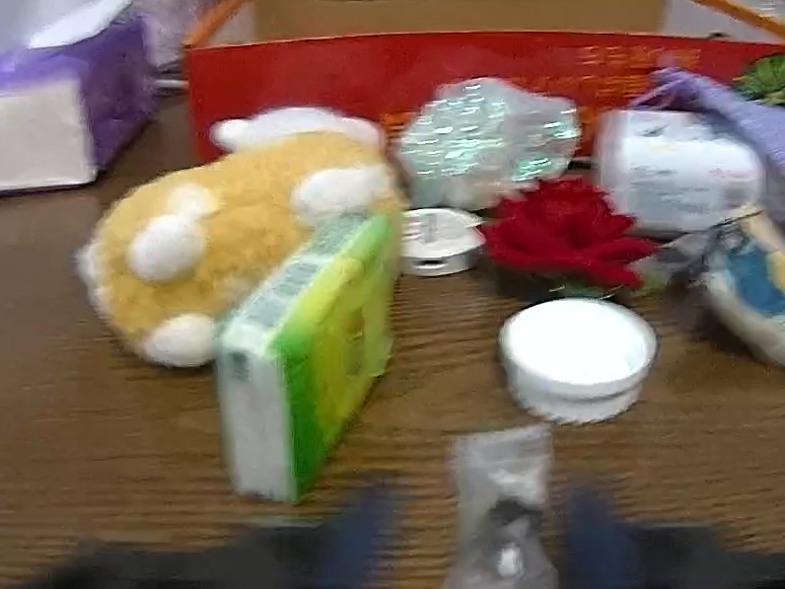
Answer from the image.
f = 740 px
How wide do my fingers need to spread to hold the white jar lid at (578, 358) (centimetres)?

4.2 centimetres

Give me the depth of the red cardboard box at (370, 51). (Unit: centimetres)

30.2 centimetres

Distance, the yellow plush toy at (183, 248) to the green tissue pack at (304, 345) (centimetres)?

7.0 centimetres

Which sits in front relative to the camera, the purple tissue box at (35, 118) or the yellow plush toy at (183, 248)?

the yellow plush toy

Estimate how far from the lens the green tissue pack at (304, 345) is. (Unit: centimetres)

15.4 centimetres

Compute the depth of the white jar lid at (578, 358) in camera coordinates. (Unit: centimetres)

20.0 centimetres

